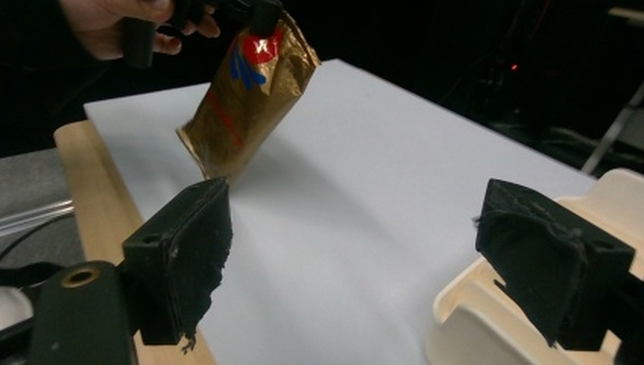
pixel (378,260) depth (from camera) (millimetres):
301
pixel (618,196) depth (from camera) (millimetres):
287
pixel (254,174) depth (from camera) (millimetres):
390
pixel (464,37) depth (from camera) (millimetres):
1432
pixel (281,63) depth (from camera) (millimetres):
255
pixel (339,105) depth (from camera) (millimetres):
557
